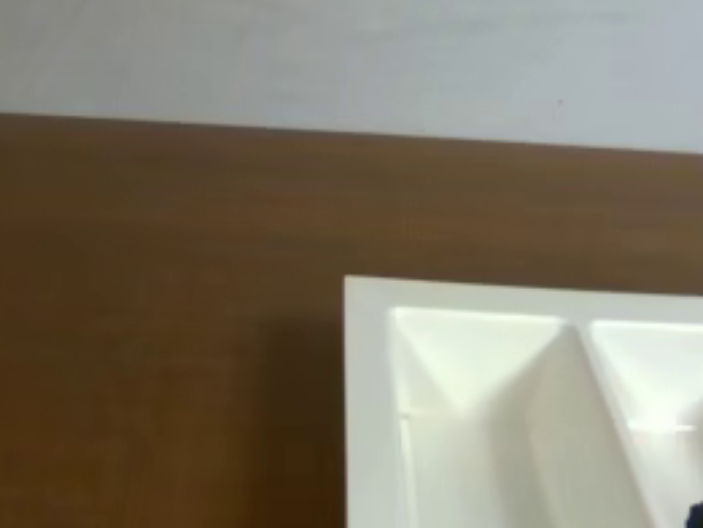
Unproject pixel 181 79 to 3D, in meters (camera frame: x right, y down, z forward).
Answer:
(-0.118, -0.128, 0.595)

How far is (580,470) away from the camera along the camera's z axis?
0.326 m

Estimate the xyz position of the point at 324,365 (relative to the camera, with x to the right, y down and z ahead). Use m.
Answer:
(-0.013, 0.045, 0.395)

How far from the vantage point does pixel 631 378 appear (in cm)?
36.0

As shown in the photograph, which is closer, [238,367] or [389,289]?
[389,289]

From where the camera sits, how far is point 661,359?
1.169 feet

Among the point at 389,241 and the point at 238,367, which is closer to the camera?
the point at 238,367

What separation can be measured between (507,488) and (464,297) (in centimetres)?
7.6

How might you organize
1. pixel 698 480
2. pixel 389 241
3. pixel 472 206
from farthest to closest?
pixel 472 206 → pixel 389 241 → pixel 698 480

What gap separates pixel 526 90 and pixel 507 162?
5.4 cm

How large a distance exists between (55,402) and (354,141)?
1.030 ft

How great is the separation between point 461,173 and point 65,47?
282 mm

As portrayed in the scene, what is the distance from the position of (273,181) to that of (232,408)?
0.696ft

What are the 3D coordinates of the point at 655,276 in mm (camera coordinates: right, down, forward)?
(161, 6, 484)

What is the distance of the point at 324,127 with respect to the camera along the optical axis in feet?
2.021

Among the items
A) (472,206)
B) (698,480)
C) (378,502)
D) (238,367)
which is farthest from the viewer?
(472,206)

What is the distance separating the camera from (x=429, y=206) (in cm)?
53.2

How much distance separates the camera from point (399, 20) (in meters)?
0.578

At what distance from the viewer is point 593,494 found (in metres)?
0.314

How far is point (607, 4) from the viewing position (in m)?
0.577

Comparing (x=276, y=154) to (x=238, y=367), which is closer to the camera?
(x=238, y=367)

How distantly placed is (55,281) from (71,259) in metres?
0.022

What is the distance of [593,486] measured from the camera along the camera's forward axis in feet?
1.032
